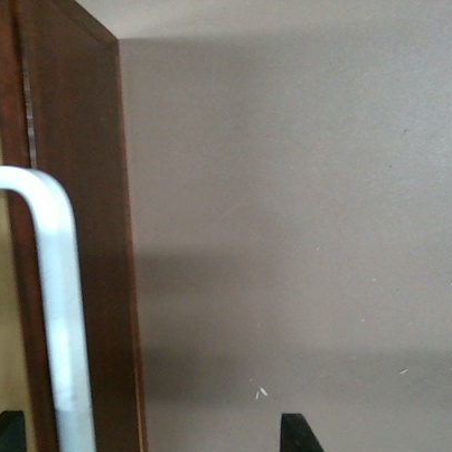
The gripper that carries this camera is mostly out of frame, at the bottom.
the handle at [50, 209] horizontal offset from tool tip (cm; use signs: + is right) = -3.0
